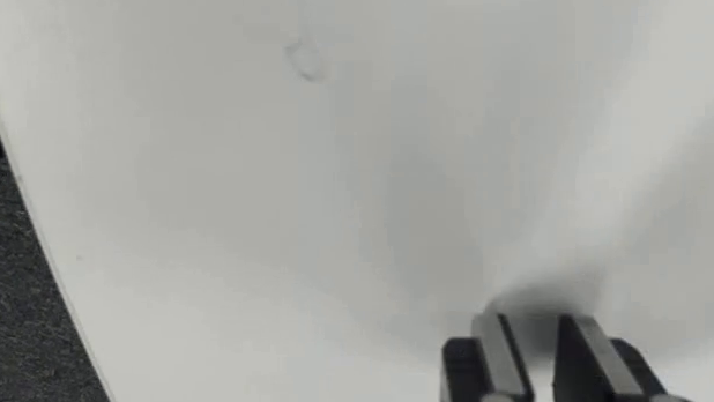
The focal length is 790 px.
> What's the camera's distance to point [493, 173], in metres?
Approx. 0.153 metres.
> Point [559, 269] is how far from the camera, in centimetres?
Approx. 16.1 centimetres.
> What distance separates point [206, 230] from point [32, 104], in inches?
Approx. 1.6 inches.
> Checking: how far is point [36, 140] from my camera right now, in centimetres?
Approx. 16.2 centimetres.
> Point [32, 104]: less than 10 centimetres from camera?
Nope.
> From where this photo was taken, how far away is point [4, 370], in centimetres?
Approx. 125.2 centimetres.
